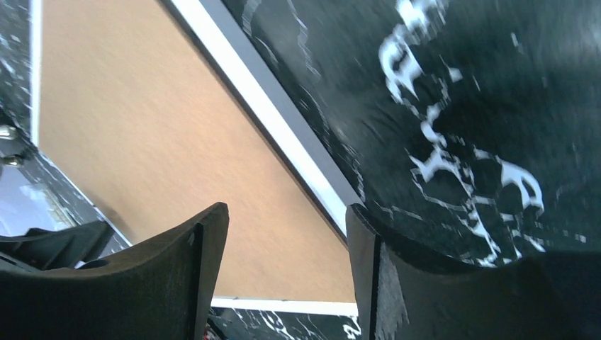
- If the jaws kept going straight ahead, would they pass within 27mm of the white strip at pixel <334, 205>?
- nope
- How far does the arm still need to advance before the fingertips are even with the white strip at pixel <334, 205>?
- Around 3cm to go.
